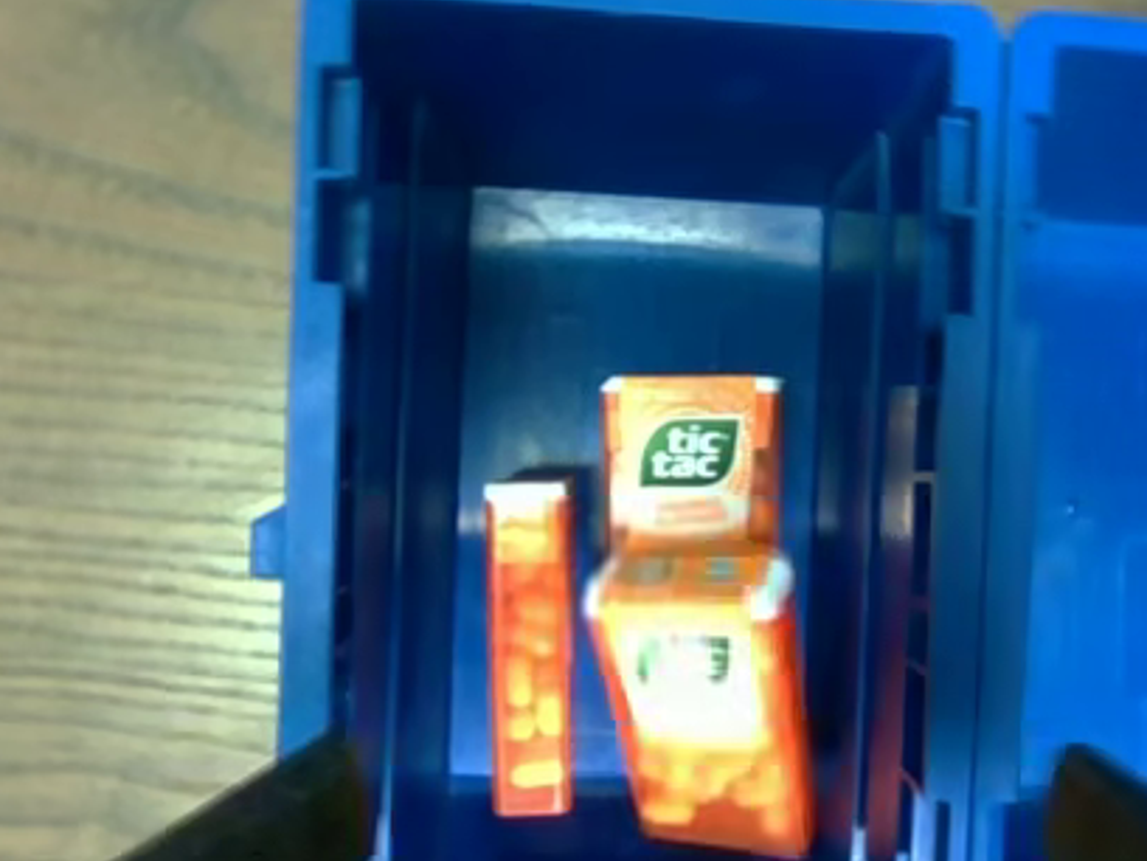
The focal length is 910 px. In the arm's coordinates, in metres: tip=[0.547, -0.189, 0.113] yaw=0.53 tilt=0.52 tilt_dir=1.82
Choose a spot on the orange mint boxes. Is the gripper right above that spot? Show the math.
Orange mint boxes: at (704, 758)
Going straight down, the gripper lands at: (650, 668)
Offset right in the picture ~ 0.011 m
Offset up in the picture ~ -0.018 m
Picture right, in the arm's axes = (cos(yaw), sin(yaw)) = (cos(0.53), sin(0.53)) = (0.863, 0.506)
Picture up, in the arm's axes = (-sin(yaw), cos(yaw)) = (-0.506, 0.863)
Move = offset right * picture right + offset up * picture up = 0.011 * (0.863, 0.506) + (-0.018) * (-0.506, 0.863) = (0.019, -0.010) m
Goal = tip + move = (0.547, -0.189) + (0.019, -0.010) = (0.566, -0.199) m
Distance to move = sqrt(0.019**2 + (-0.010)**2) = 0.021 m
Lined up (within 0.02 m)? 0.021 >= 0.02, so no
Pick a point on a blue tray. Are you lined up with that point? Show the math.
Blue tray: at (647, 12)
Going straight down, the gripper lands at: (650, 668)
Offset right in the picture ~ -0.004 m
Offset up in the picture ~ 0.101 m
Picture right, in the arm's axes = (cos(yaw), sin(yaw)) = (cos(0.53), sin(0.53)) = (0.863, 0.506)
Picture up, in the arm's axes = (-sin(yaw), cos(yaw)) = (-0.506, 0.863)
Move = offset right * picture right + offset up * picture up = -0.004 * (0.863, 0.506) + 0.101 * (-0.506, 0.863) = (-0.055, 0.085) m
Goal = tip + move = (0.547, -0.189) + (-0.055, 0.085) = (0.492, -0.104) m
Distance to move = sqrt((-0.055)**2 + 0.085**2) = 0.101 m
Lined up (within 0.02 m)? 0.101 >= 0.02, so no
